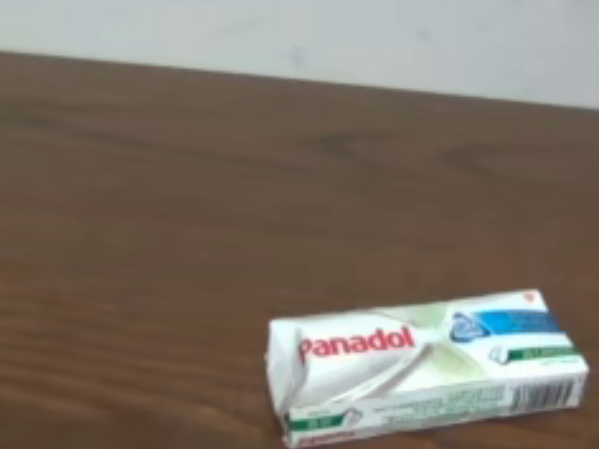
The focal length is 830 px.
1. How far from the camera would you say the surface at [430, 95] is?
60.6 centimeters.
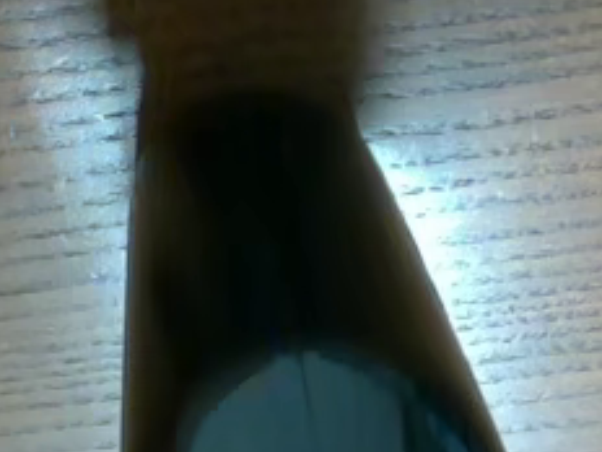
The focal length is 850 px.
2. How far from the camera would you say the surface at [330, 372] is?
6.7 centimeters.
